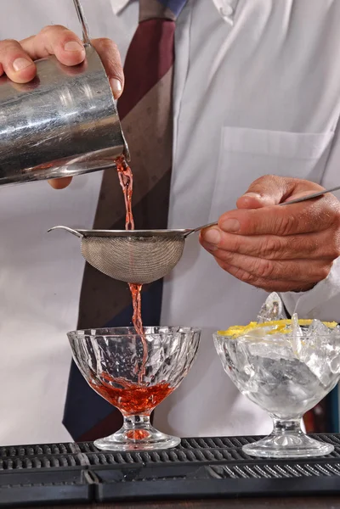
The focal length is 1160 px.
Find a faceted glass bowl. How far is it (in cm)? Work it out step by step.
Pixel: (135, 376)
Edges: (133, 328), (135, 449)
Span in pixels = √((135 - 133)² + (449 - 328)²) = 121 px
True span ≈ 9.0 cm
Depth = focal length × true span / span in pixels = 1160 × 9.0 / 121 = 86.3 cm
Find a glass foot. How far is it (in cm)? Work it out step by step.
Pixel: (288, 447)
Edges: (242, 447), (333, 446)
Span in pixels = √((333 - 242)² + (447 - 446)²) = 91 px
True span ≈ 6.3 cm
Depth = focal length × true span / span in pixels = 1160 × 6.3 / 91 = 80.3 cm
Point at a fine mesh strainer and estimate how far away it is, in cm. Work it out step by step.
Pixel: (133, 252)
Edges: (48, 230), (215, 223)
Span in pixels = √((215 - 48)² + (230 - 223)²) = 167 px
True span ≈ 14.1 cm
Depth = focal length × true span / span in pixels = 1160 × 14.1 / 167 = 97.9 cm
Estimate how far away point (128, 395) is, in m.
0.86
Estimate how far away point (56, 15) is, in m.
1.25
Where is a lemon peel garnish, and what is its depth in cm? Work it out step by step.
Pixel: (269, 324)
Edges: (218, 332), (336, 321)
Span in pixels = √((336 - 218)² + (332 - 321)²) = 119 px
True span ≈ 8.5 cm
Depth = focal length × true span / span in pixels = 1160 × 8.5 / 119 = 82.9 cm
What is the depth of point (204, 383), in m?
1.26
